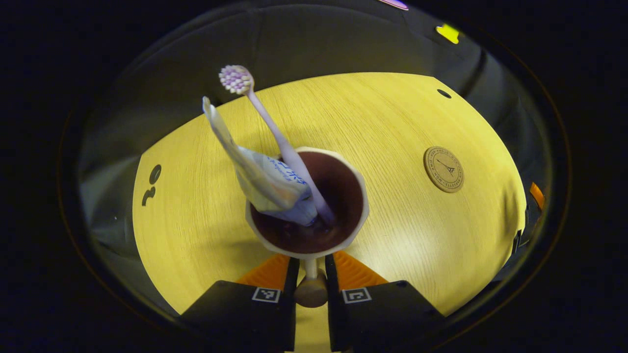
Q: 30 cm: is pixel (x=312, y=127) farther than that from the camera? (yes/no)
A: no
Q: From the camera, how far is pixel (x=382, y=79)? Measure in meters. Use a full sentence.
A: Pixel (x=382, y=79) has a depth from the camera of 0.290 m.
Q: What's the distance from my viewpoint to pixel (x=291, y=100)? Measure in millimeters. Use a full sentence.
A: In this image, the depth of pixel (x=291, y=100) is roughly 264 mm.
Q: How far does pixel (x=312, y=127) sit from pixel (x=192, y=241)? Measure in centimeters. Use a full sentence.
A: The segment joining pixel (x=192, y=241) and pixel (x=312, y=127) has a length of 27.8 cm.
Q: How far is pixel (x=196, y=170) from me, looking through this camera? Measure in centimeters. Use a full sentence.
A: In camera coordinates, pixel (x=196, y=170) has a depth of 21.5 cm.
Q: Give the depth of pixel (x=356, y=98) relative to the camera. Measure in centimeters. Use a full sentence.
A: The camera sees pixel (x=356, y=98) at a depth of 25.9 cm.
